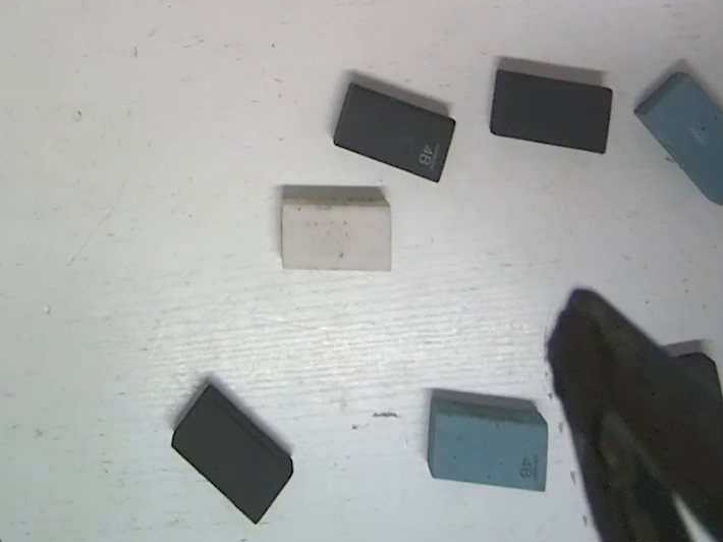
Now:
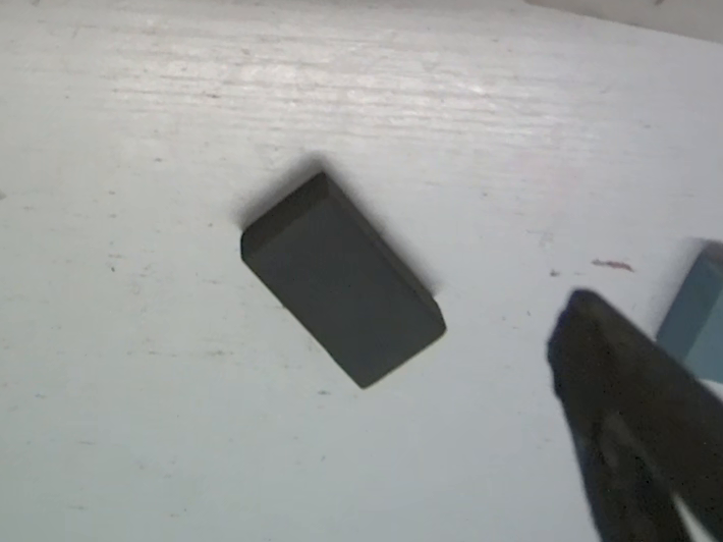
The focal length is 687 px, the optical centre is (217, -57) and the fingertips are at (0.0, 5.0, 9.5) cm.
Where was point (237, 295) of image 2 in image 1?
[178, 477]
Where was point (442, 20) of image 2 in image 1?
[251, 284]
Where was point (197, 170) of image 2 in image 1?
[143, 396]
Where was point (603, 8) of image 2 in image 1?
[317, 264]
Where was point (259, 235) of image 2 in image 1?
[180, 430]
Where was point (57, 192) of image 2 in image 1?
[70, 424]
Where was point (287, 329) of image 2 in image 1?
[210, 495]
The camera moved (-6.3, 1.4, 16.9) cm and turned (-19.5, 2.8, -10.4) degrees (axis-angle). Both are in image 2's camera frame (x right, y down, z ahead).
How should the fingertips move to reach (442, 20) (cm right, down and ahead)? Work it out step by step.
Match in image 1: (251, 284)
Lens distortion: small
With the camera's turn undone = (251, 284) rotated by (19.5, -2.8, 10.4) degrees = (180, 25)
Shift in x = 180 - 442 = -262 px
Pixels from centre = 180 - 217 = -37 px
Depth = (focal length * move right - pixels from centre * move ahead) / shift = (687 * (-6.3) - (-37) * 16.9) / (-262) = (-4328.1 - (-625.3)) / (-262) = -3702.8 / (-262) = 14.1 cm
Right of the camera = (x - centre x) * depth / focal length = (442 - 217) * 14.1 / 687 = 4.6 cm
Down from the camera = (y - centre y) * depth / focal length = (20 - (-57)) * 14.1 / 687 = 1.6 cm
Offset = (right, down, depth) - fingertips = (4.6, 1.6, 14.1) - (0.0, 5.0, 9.5) = (4.6, -3.4, 4.6) cm
Between the fingers? no
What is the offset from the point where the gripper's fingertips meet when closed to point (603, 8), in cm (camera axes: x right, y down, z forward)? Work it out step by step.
Match in image 1: (317, 264)
Lens distortion: small
With the camera's turn undone = (317, 264) rotated by (19.5, -2.8, 10.4) degrees = (241, 18)
Shift in x = 241 - 603 = -362 px
Pixels from centre = 241 - 217 = 24 px
Depth = (focal length * move right - pixels from centre * move ahead) / shift = (687 * (-6.3) - 24 * 16.9) / (-362) = (-4328.1 - 405.6) / (-362) = -4733.7 / (-362) = 13.1 cm
Right of the camera = (x - centre x) * depth / focal length = (603 - 217) * 13.1 / 687 = 7.4 cm
Down from the camera = (y - centre y) * depth / focal length = (8 - (-57)) * 13.1 / 687 = 1.2 cm
Offset = (right, down, depth) - fingertips = (7.4, 1.2, 13.1) - (0.0, 5.0, 9.5) = (7.4, -3.8, 3.6) cm
Between the fingers? no
